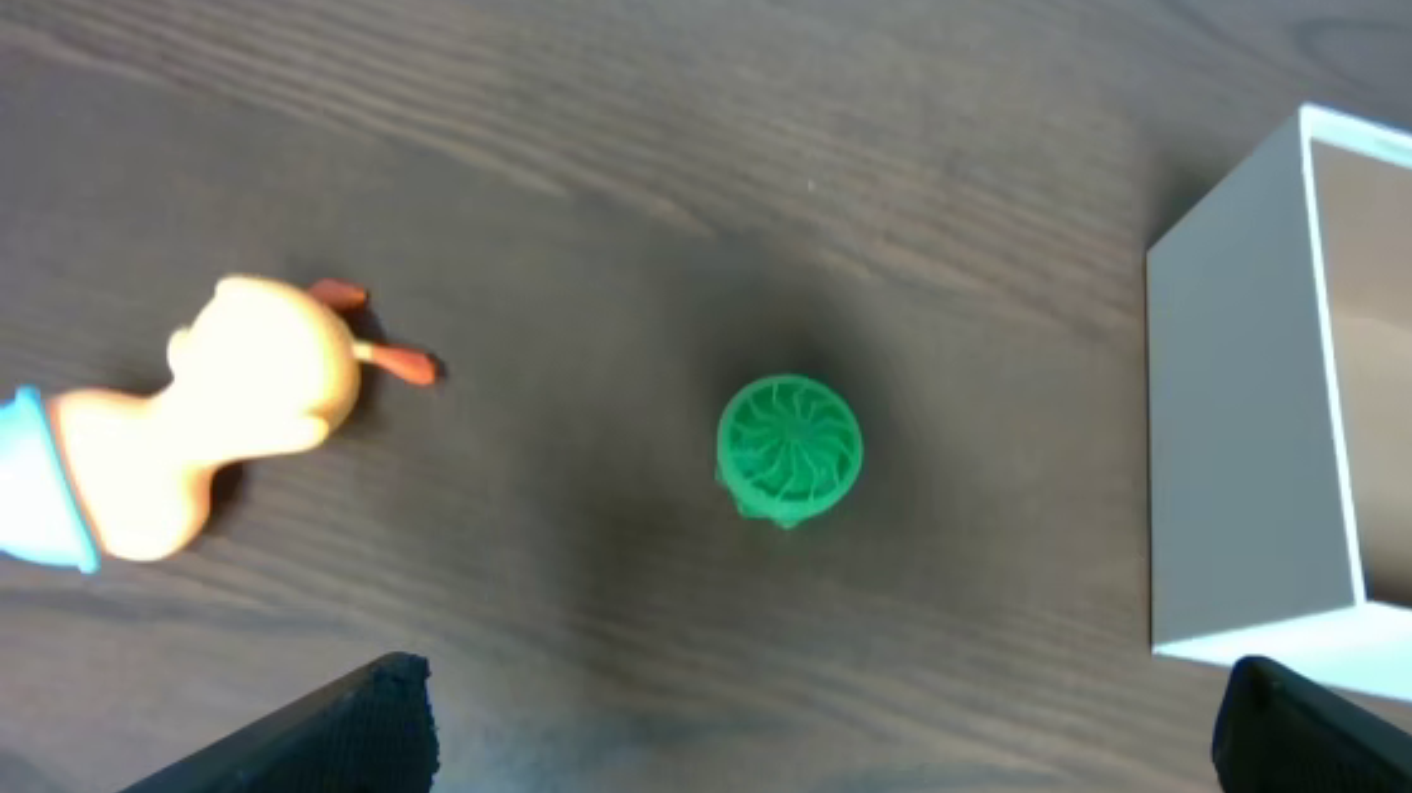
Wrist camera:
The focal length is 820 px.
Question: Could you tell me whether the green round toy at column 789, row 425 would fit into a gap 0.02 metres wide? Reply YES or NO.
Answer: NO.

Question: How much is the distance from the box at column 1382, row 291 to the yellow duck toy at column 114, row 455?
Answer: 0.488 metres.

